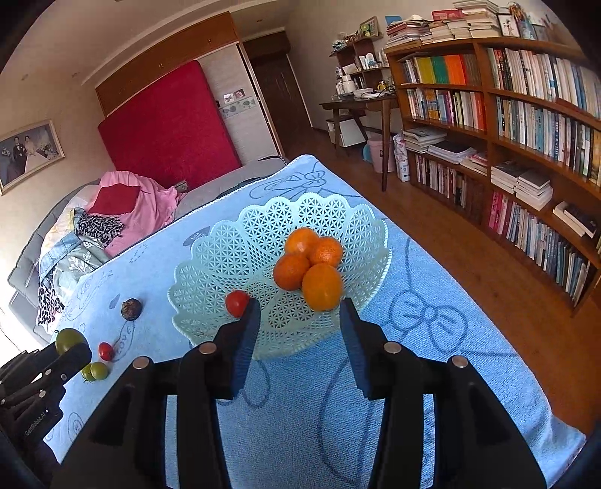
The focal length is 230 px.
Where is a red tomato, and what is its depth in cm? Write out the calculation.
Location: (236, 303)
Opposite edges: (230, 314), (241, 290)
Apparent span = sqrt((241 - 230)^2 + (314 - 290)^2) = 26 px
Real span ≈ 2.6 cm
Depth = focal length * real span / apparent span = 230 * 2.6 / 26 = 23.0 cm
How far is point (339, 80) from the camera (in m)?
2.100
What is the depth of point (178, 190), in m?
2.697
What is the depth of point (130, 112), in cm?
218.8
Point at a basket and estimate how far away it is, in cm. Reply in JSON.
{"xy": [233, 245], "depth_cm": 28.6}
